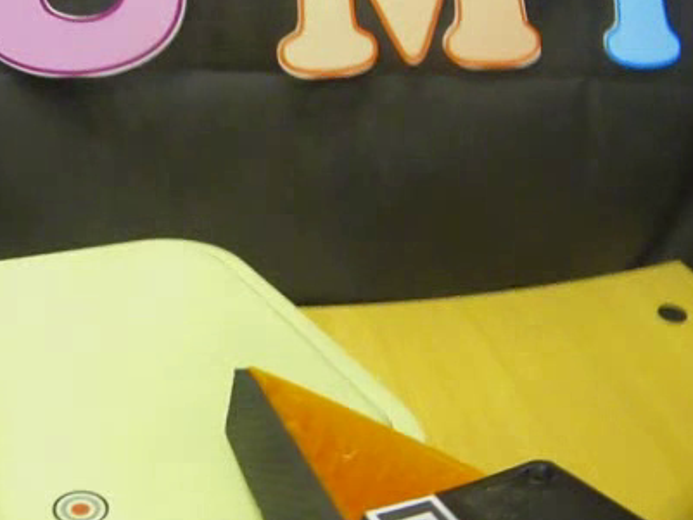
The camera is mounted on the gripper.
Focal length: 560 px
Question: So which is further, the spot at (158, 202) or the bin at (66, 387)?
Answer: spot at (158, 202)

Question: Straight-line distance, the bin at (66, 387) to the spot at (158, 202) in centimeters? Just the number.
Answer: 47.1

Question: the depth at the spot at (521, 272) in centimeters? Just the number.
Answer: 82.3

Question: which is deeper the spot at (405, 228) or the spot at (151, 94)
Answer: spot at (405, 228)

